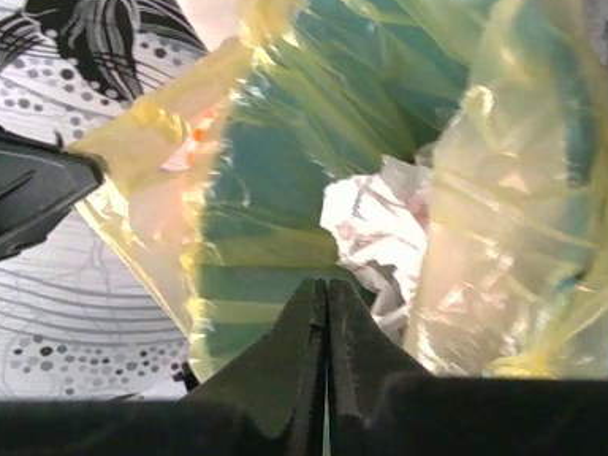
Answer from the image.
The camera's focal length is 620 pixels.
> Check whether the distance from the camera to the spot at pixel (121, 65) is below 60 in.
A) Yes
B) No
A)
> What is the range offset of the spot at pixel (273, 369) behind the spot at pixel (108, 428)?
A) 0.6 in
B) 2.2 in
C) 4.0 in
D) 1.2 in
B)
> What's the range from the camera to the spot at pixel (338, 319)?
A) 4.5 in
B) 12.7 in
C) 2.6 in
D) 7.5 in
A)
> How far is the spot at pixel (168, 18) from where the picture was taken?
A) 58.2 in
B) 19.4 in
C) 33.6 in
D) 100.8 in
C)
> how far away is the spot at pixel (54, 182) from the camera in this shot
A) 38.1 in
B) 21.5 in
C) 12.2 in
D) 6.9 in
C)
